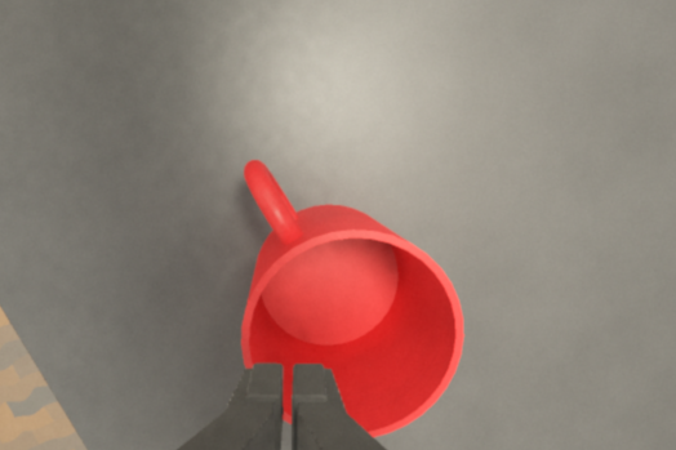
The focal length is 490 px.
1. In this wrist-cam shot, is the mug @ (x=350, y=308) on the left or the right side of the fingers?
right
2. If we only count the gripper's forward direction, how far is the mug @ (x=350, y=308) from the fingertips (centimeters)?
~16.9 cm
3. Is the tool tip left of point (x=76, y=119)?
nope
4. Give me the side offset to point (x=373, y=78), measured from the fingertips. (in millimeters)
right 42 mm
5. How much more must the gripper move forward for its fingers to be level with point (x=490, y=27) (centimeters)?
~17.6 cm
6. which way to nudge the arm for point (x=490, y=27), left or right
right
